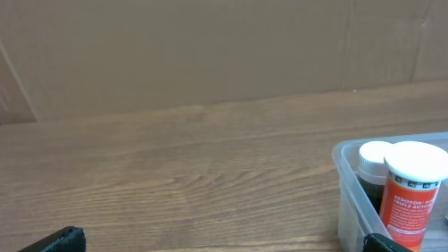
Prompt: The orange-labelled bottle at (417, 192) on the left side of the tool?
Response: No

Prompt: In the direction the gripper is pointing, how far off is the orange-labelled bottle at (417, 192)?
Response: About 2.4 inches, forward only.

